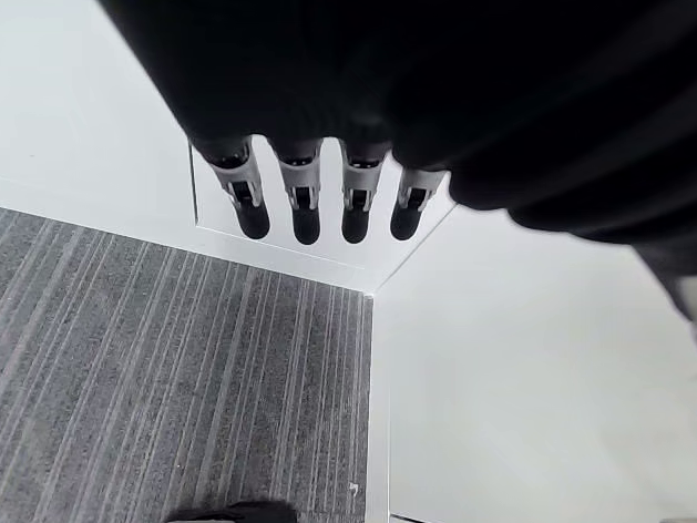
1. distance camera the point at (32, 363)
541 millimeters
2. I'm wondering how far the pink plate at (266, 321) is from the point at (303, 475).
This photo doesn't show any pink plate.
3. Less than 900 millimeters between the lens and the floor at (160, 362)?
Yes
